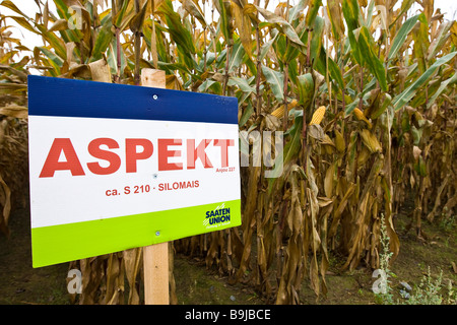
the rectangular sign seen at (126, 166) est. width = 60.0 centimetres.
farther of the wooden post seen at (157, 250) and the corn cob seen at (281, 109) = The corn cob.
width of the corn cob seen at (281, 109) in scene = 5.0 centimetres.
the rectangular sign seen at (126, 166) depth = 92.1 centimetres.
